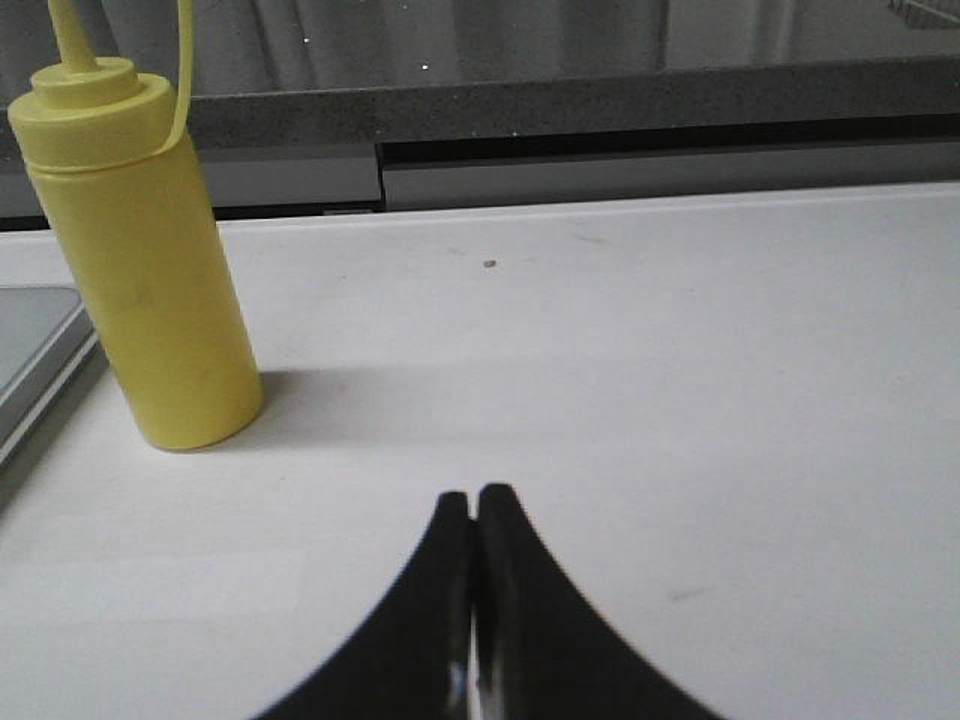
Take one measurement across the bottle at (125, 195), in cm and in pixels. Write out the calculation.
True span ≈ 17.5 cm
Edge pixels: (100, 58), (172, 450)
Apparent span = √((172 − 100)² + (450 − 58)²) = 399 px
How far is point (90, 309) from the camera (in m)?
0.313
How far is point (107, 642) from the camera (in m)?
0.274
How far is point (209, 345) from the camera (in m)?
0.334
